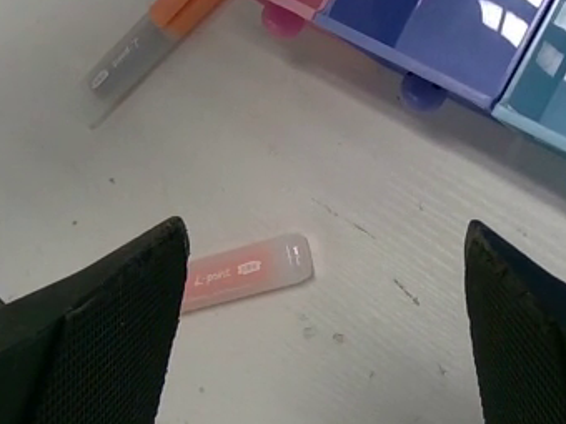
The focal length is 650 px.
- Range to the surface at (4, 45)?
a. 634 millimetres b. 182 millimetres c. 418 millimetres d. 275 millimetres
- c.
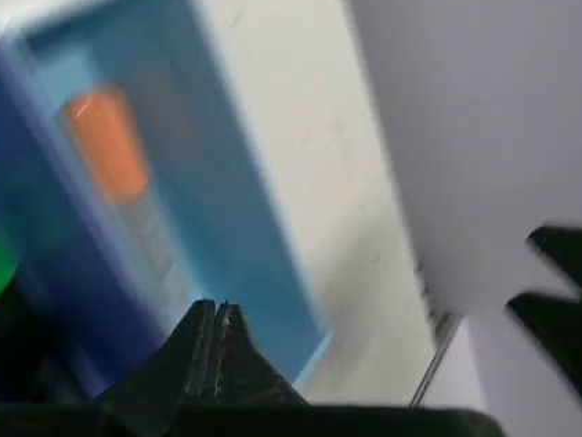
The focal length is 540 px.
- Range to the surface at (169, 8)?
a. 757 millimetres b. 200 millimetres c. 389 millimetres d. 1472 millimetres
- b.
